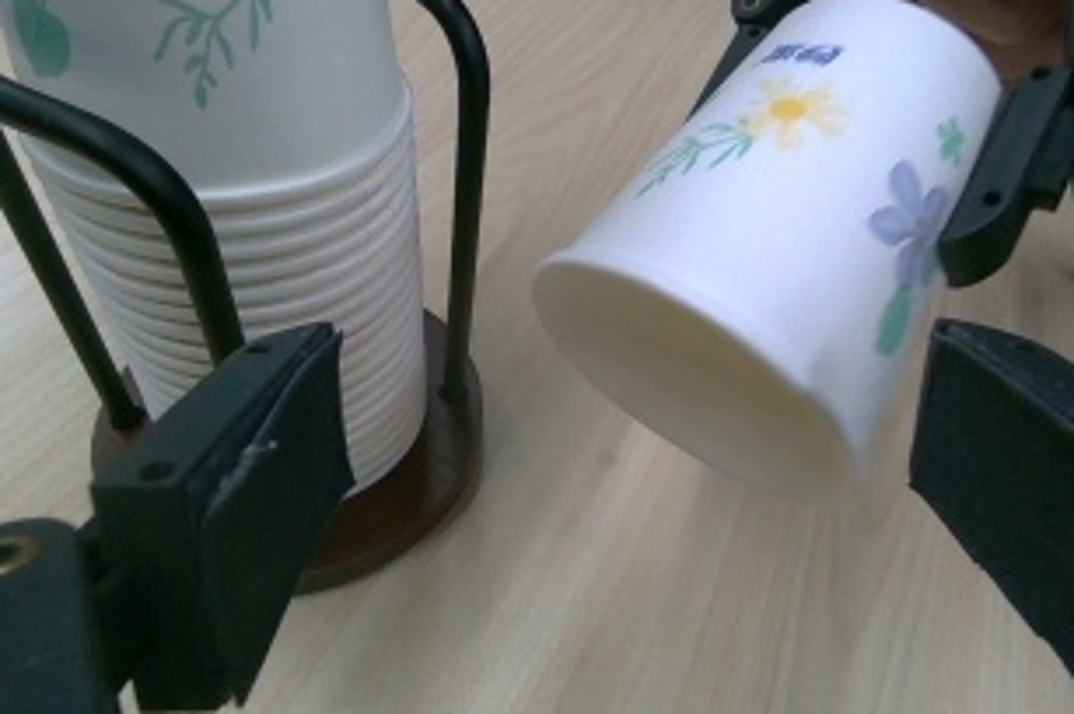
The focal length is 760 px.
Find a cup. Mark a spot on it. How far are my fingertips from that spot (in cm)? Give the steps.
Where the fingertips would meet: at (621, 365), depth ≈ 11.4 cm
Cup: at (732, 295), depth ≈ 10.9 cm
Forward = object depth - fingertip depth = 10.9 - 11.4 = -0.5 cm
Right of the fingertips ≈ 1.6 cm
Down from the fingertips ≈ -1.0 cm
Total distance = √(forward² + right² + down²) = √((-0.5)² + 1.6² + (-1.0)²) = 2.0 cm
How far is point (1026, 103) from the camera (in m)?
0.138
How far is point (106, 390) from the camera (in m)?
0.198
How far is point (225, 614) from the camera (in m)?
0.068
